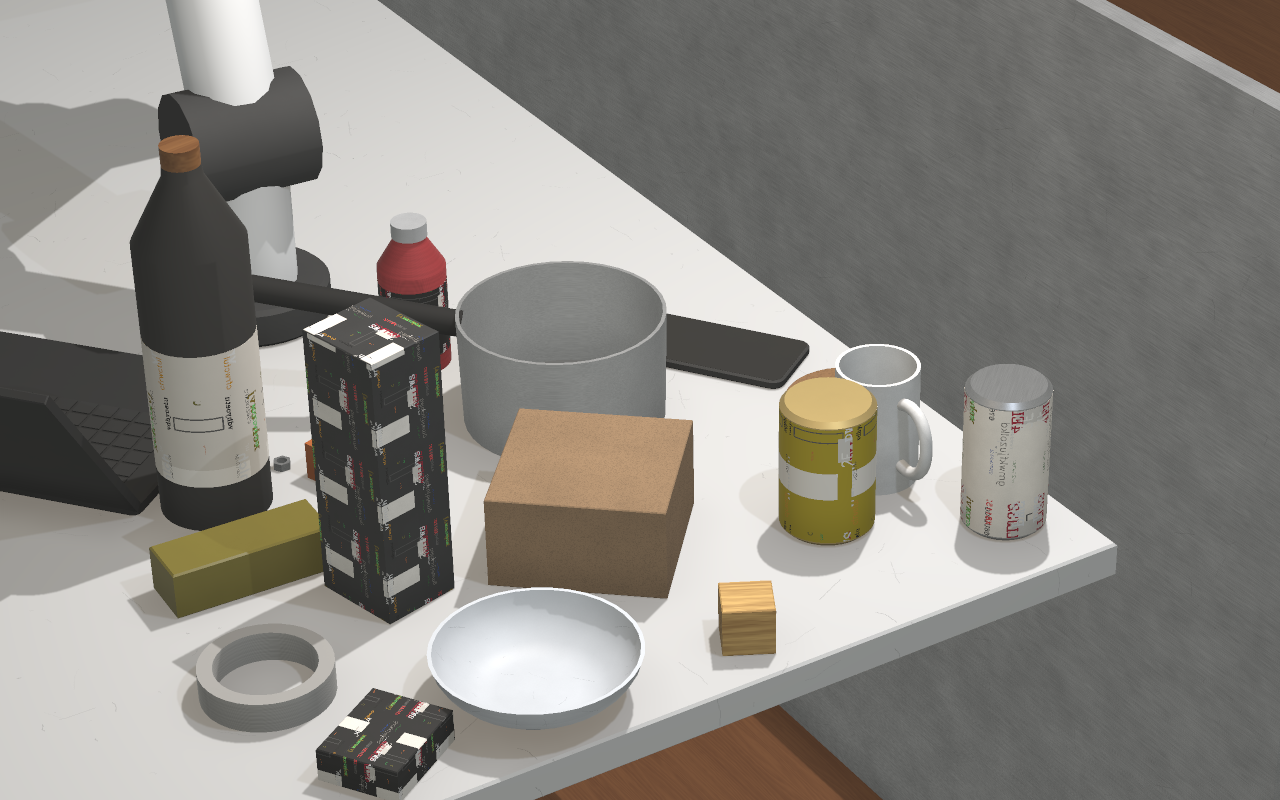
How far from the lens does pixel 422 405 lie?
2.261 meters

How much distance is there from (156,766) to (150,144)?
3.225ft

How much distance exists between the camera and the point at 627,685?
86.27 inches

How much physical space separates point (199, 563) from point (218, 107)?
451mm

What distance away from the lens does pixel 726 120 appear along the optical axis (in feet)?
10.175

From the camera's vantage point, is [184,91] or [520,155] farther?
[520,155]

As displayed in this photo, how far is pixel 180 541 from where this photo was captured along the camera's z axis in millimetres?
2352

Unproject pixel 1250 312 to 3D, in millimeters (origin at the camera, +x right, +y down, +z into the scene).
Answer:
(478, -68, 2465)

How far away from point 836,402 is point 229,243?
1.535 feet

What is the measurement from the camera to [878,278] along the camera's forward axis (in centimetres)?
293.7

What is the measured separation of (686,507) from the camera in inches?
94.94

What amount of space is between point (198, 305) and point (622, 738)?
0.458 metres

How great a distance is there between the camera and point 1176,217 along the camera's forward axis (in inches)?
98.91

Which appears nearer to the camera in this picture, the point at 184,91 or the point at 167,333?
the point at 167,333

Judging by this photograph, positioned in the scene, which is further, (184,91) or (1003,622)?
(1003,622)

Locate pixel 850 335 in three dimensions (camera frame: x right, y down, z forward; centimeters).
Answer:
(20.1, -6.2, 301.2)

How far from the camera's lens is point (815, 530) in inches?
94.06
